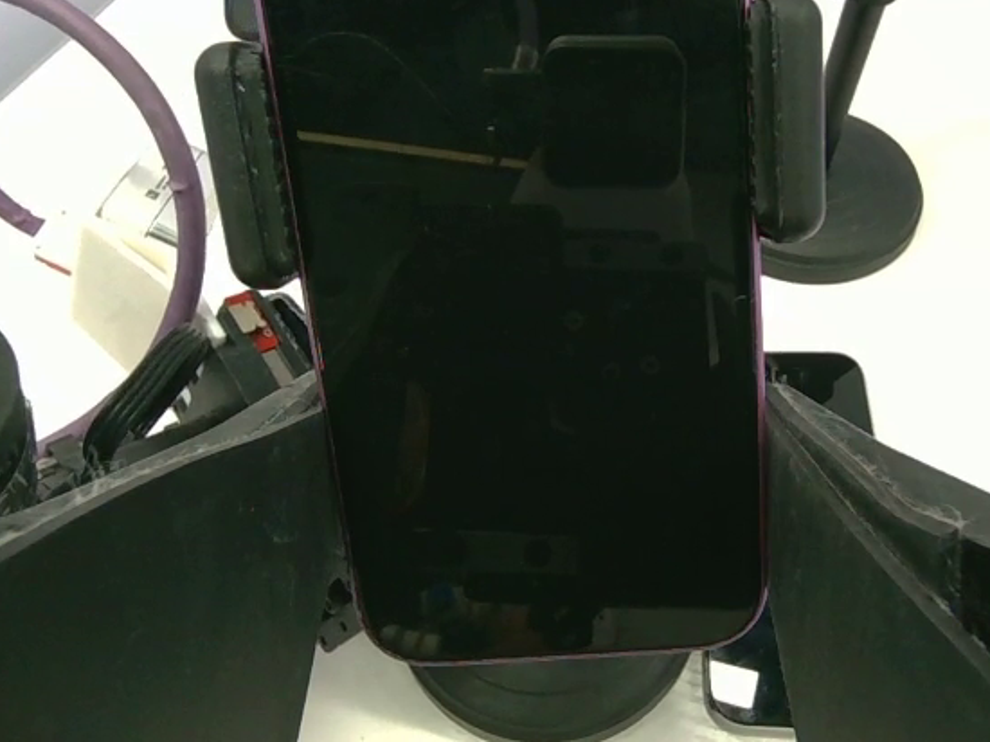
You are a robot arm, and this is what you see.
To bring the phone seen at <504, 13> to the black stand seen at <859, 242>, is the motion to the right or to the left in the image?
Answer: right
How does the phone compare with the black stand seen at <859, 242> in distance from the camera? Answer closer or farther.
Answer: closer
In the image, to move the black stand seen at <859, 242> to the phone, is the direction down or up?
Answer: up
